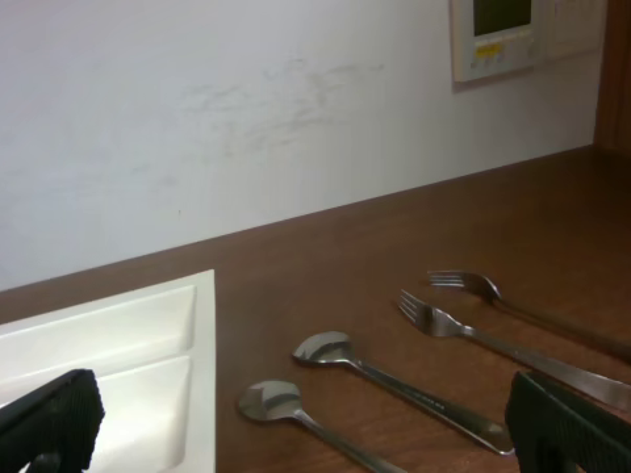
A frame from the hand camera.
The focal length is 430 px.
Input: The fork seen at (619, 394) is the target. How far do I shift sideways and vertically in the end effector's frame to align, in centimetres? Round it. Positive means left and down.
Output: (-21, 14)
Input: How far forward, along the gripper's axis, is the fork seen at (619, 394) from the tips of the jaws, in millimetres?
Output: 137
